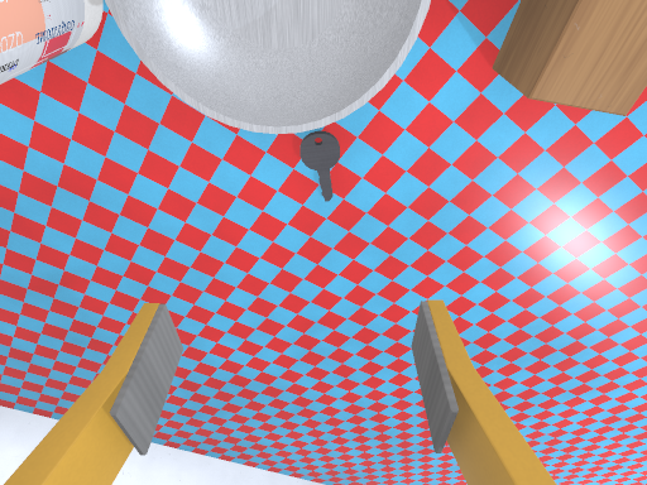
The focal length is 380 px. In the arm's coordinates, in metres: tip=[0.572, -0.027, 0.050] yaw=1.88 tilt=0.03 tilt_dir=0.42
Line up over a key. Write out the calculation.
Key: pixel (321, 158)
Where the gripper would land: (305, 163)
Error right in the picture ~ 0.008 m
Error up in the picture ~ 0.004 m
Picture right, in the arm's axes = (cos(yaw), sin(yaw)) = (cos(1.88), sin(1.88)) = (-0.304, 0.953)
Picture up, in the arm's axes = (-sin(yaw), cos(yaw)) = (-0.953, -0.304)
Move = error right * picture right + error up * picture up = 0.008 * (-0.304, 0.953) + 0.004 * (-0.953, -0.304) = (-0.006, 0.006) m
Target = tip + move = (0.572, -0.027) + (-0.006, 0.006) = (0.566, -0.021) m
Length of the move = sqrt((-0.006)**2 + 0.006**2) = 0.008 m
Lined up to begin with (within 0.02 m)? 0.008 < 0.02, so yes
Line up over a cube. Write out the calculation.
Cube: pixel (578, 53)
Where the gripper would land: (305, 163)
Error right in the picture ~ 0.092 m
Error up in the picture ~ 0.058 m
Picture right, in the arm's axes = (cos(yaw), sin(yaw)) = (cos(1.88), sin(1.88)) = (-0.304, 0.953)
Picture up, in the arm's axes = (-sin(yaw), cos(yaw)) = (-0.953, -0.304)
Move = error right * picture right + error up * picture up = 0.092 * (-0.304, 0.953) + 0.058 * (-0.953, -0.304) = (-0.083, 0.070) m
Target = tip + move = (0.572, -0.027) + (-0.083, 0.070) = (0.489, 0.043) m
Length of the move = sqrt((-0.083)**2 + 0.070**2) = 0.109 m
Lined up to begin with (within 0.02 m)? 0.109 >= 0.02, so no
